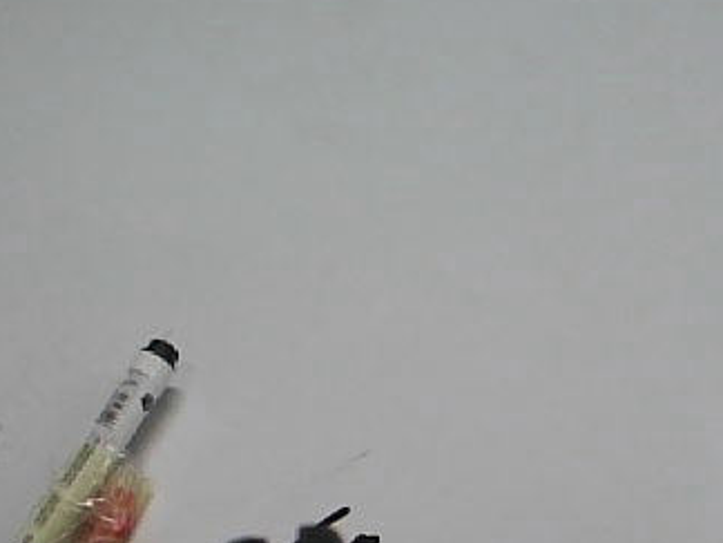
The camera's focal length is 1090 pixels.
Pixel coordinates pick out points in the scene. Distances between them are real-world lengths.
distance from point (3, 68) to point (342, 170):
0.250 m
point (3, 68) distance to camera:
0.617 m
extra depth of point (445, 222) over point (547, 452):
0.076 m
